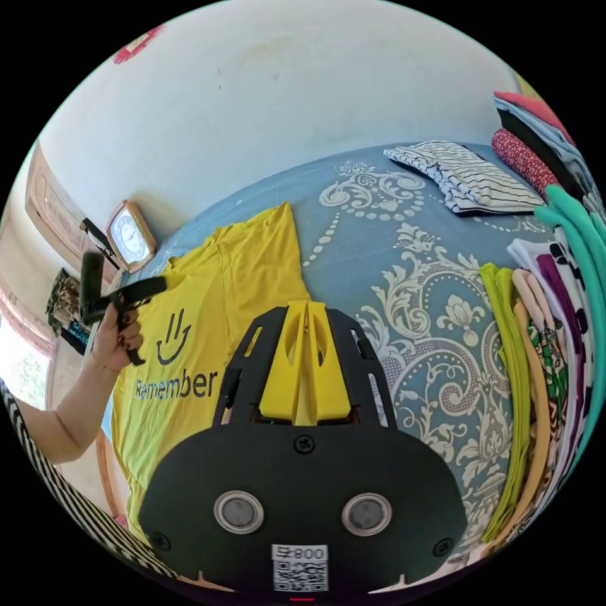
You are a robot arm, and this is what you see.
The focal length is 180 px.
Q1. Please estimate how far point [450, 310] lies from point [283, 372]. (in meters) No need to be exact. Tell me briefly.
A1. Roughly 0.21 metres.

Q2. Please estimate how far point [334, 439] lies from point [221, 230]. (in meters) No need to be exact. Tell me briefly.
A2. Roughly 0.54 metres.

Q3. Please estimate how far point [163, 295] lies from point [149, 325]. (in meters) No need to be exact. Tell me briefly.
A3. Roughly 0.10 metres.

